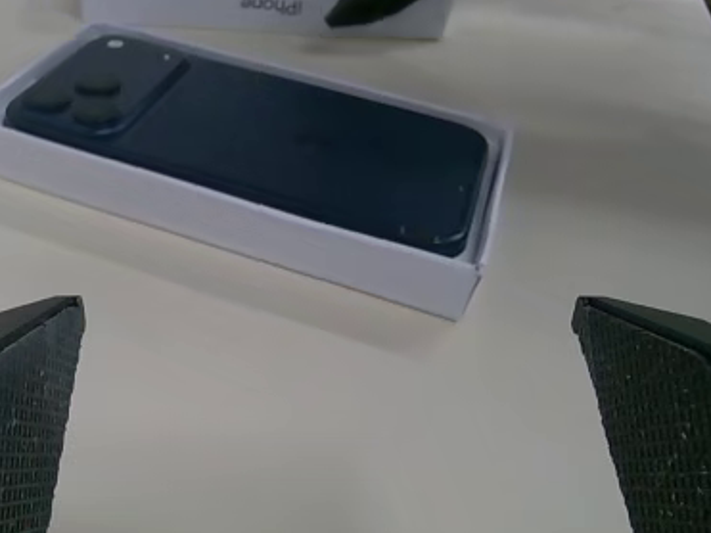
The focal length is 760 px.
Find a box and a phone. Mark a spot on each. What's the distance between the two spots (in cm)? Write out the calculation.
Box: pixel (416, 278), depth ≈ 21.7 cm
Phone: pixel (330, 156), depth ≈ 24.2 cm
Gap in the image plane ≈ 4.4 cm
Depth gap = 24.2 - 21.7 = 2.5 cm
Total distance = sqrt(gap in the image plane^2 + depth gap^2) = sqrt(4.4^2 + 2.5^2) = 5.1 cm
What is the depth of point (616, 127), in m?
0.332
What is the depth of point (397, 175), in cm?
23.8
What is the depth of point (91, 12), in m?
0.355
